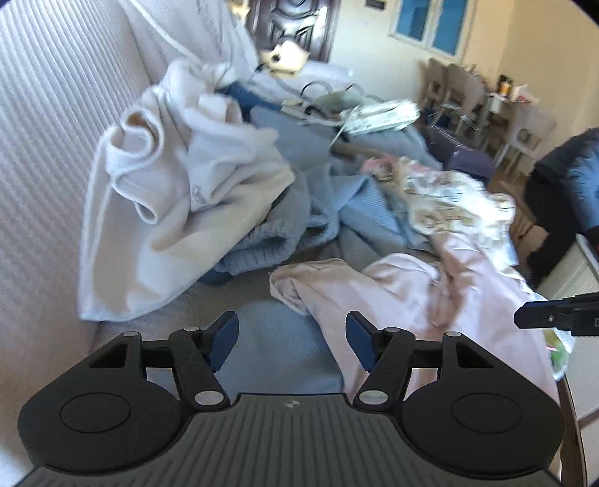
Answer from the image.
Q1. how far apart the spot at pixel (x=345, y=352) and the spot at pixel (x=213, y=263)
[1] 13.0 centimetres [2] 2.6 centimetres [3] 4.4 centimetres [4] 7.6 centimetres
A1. [1] 13.0 centimetres

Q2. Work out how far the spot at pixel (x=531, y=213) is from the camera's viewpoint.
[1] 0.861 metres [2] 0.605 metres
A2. [1] 0.861 metres

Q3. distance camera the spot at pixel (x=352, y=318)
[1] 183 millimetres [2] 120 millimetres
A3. [2] 120 millimetres

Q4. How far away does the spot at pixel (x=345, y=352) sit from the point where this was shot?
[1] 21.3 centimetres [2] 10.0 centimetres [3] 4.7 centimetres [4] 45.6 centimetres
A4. [1] 21.3 centimetres

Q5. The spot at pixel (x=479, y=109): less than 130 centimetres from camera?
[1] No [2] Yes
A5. [1] No

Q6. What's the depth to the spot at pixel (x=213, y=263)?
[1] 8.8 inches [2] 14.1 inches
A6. [1] 8.8 inches

